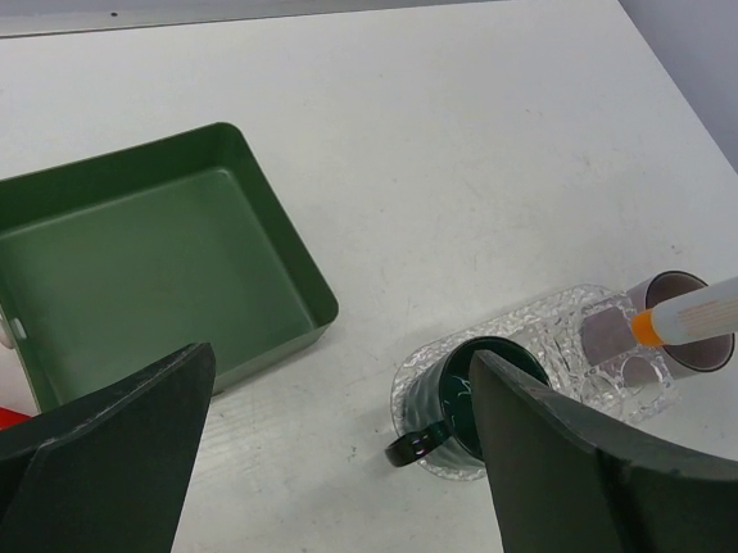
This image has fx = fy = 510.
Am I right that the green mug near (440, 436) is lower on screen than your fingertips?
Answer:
Yes.
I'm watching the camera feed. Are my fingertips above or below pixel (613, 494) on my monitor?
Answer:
The fingertips appear above pixel (613, 494) in the image.
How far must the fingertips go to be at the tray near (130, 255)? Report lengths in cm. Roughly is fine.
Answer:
Close to 30 cm.
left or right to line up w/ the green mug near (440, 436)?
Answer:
My answer: right.
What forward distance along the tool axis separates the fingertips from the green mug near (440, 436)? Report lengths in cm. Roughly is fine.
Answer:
6 cm.
